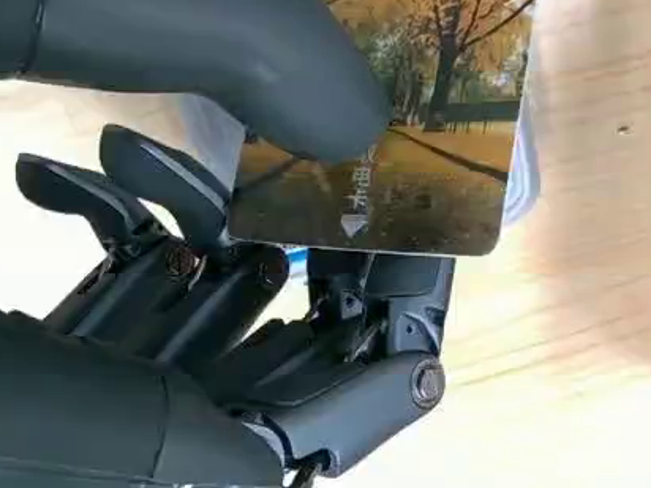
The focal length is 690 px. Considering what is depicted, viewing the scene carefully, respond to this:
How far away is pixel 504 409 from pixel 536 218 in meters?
0.083

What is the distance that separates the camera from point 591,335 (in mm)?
249

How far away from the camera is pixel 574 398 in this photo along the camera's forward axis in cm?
26.3

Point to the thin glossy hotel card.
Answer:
(408,33)

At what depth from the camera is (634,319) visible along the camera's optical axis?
0.246m

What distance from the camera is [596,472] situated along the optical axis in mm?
283

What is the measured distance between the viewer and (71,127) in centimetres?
22.4

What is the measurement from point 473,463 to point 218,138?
0.540ft

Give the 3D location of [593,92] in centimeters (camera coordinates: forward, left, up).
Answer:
(20.5, -8.3, 4.7)

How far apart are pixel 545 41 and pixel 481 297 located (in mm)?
90

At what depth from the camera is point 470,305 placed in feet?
0.787

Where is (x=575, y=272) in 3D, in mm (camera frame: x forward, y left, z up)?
(235, -89, -10)

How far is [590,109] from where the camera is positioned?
20.7 cm

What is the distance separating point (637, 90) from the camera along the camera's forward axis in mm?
204
